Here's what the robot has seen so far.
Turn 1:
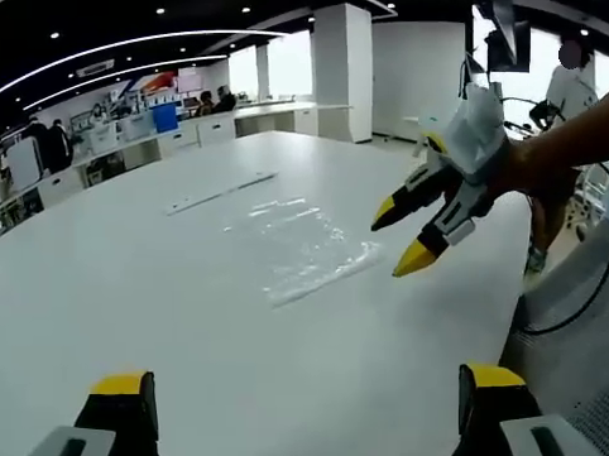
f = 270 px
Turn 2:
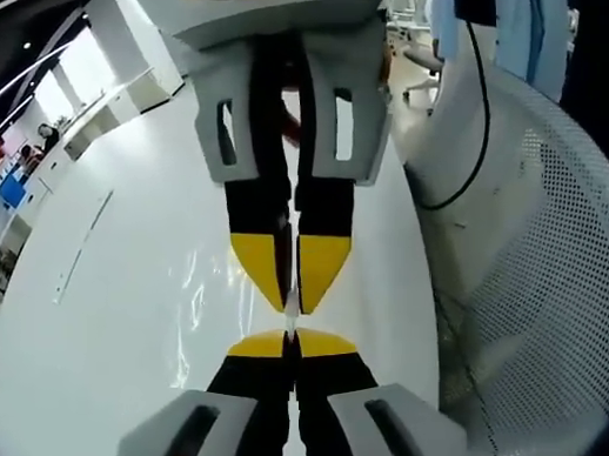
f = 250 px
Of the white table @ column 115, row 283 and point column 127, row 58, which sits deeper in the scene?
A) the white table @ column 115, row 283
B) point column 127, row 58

B)

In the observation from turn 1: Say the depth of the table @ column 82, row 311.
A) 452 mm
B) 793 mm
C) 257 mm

C)

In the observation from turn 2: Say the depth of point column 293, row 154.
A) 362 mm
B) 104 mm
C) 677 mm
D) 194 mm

A)

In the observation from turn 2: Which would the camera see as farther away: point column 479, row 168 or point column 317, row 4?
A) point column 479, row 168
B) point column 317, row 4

A)

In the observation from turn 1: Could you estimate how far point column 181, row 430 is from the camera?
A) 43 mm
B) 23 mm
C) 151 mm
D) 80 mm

C)

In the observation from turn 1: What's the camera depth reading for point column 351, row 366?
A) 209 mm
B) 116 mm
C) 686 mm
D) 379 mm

A)

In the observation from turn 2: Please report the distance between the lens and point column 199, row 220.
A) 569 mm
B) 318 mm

B)

